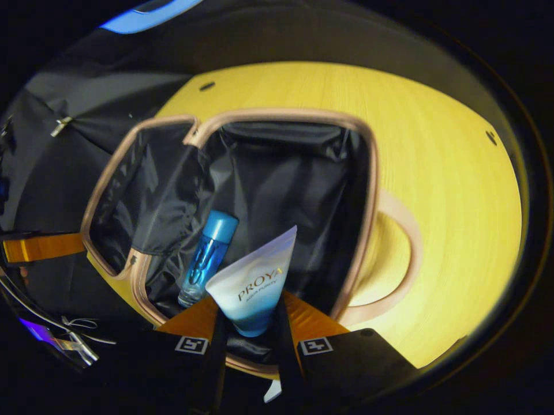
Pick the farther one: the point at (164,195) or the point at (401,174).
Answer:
point at (401,174)
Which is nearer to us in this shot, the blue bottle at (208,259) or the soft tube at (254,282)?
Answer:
soft tube
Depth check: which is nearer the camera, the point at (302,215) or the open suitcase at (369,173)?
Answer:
open suitcase at (369,173)
